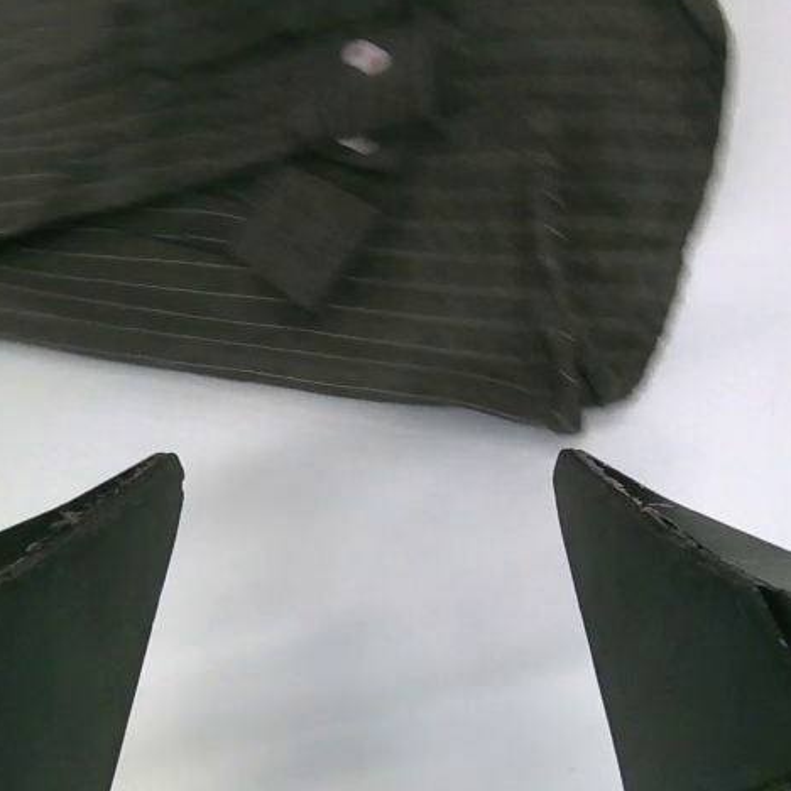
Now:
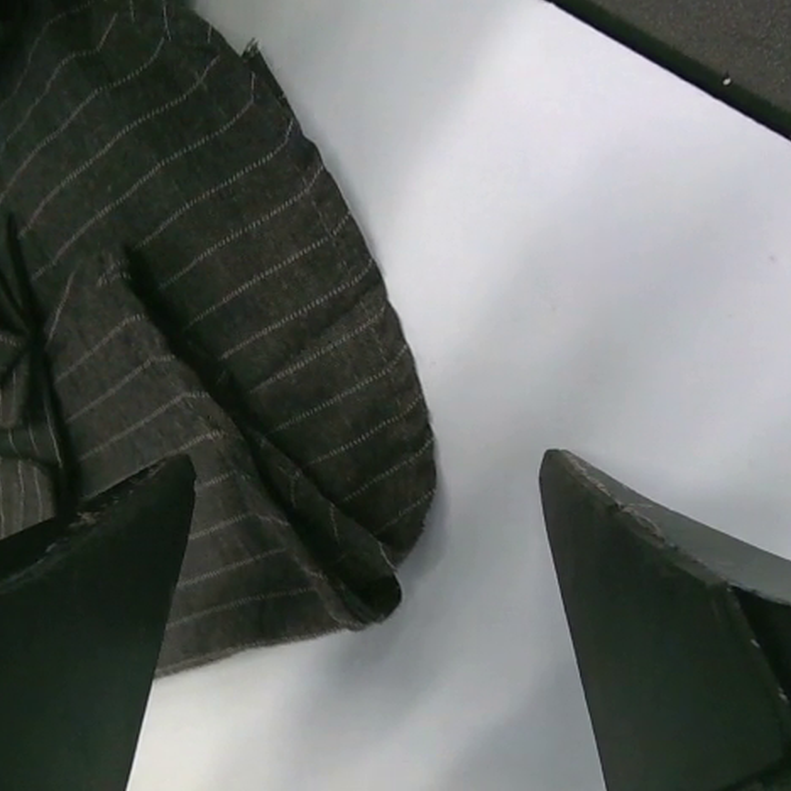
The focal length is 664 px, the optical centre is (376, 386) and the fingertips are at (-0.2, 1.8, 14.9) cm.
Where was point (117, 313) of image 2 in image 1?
[521, 143]
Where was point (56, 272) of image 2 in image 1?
[491, 89]
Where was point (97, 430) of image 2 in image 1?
[434, 209]
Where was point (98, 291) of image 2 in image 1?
[518, 122]
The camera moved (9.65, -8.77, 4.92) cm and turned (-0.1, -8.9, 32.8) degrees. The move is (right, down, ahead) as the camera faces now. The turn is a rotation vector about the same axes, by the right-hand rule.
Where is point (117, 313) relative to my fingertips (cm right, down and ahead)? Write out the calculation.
Match in image 1: (521, 143)
Lens distortion: small
With the camera's turn undone = (521, 143) rotated by (0.1, 8.9, -32.8) degrees = (465, 65)
Parallax in x = 465 - 117 = 348 px
Pixels from centre = 465 - 376 = 89 px
Depth = (focal length * move right - pixels from centre * move ahead) / parallax = (664 * 9.65 - 89 * 4.92) / 348 = (6407.6 - 437.88) / 348 = 5969.72 / 348 = 17.2 cm
Right of the camera = (x - centre x) * depth / focal length = (117 - 376) * 17.2 / 664 = -6.7 cm
Down from the camera = (y - centre y) * depth / focal length = (313 - 386) * 17.2 / 664 = -1.9 cm
Offset = (right, down, depth) - fingertips = (-6.7, -1.9, 17.2) - (-0.2, 1.8, 14.9) = (-6.5, -3.7, 2.3) cm
Between the fingers? no
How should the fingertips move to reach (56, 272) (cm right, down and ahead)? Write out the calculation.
Match in image 1: (491, 89)
Lens distortion: small
With the camera's turn undone = (491, 89) rotated by (0.1, 8.9, -32.8) degrees = (409, 38)
Parallax in x = 409 - 56 = 353 px
Pixels from centre = 409 - 376 = 33 px
Depth = (focal length * move right - pixels from centre * move ahead) / parallax = (664 * 9.65 - 33 * 4.92) / 353 = (6407.6 - 162.36) / 353 = 6245.24 / 353 = 17.7 cm
Right of the camera = (x - centre x) * depth / focal length = (56 - 376) * 17.7 / 664 = -8.5 cm
Down from the camera = (y - centre y) * depth / focal length = (272 - 386) * 17.7 / 664 = -3.0 cm
Offset = (right, down, depth) - fingertips = (-8.5, -3.0, 17.7) - (-0.2, 1.8, 14.9) = (-8.3, -4.8, 2.8) cm
Between the fingers? no
